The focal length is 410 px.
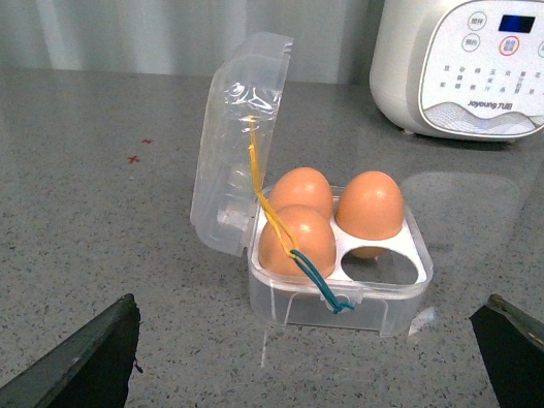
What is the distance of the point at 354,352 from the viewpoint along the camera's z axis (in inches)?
8.38

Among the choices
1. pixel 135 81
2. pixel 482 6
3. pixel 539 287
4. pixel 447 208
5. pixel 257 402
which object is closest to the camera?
pixel 257 402

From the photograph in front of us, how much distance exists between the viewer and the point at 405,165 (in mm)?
427

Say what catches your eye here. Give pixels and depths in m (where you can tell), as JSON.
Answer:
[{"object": "yellow-and-blue band", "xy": [273, 218]}, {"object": "empty cup", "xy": [374, 267], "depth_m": 0.262}]

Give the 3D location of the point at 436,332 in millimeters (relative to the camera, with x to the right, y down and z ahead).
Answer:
(93, 72, 229)

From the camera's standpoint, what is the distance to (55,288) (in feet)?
0.792

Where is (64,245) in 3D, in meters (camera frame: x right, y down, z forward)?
(-0.142, 0.028, 0.279)

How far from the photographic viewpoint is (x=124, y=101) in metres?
0.567

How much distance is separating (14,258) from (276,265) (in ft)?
0.581

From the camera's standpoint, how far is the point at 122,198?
33.7cm

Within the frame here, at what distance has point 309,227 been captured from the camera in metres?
0.211

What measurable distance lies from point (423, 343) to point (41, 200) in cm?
29.8

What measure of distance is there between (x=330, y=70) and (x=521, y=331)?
26.27 inches

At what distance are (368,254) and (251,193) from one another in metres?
0.100

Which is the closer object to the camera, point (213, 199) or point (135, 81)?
point (213, 199)

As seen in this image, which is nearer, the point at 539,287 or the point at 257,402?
the point at 257,402

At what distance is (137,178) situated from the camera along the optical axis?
0.369m

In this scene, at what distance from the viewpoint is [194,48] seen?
68.4 cm
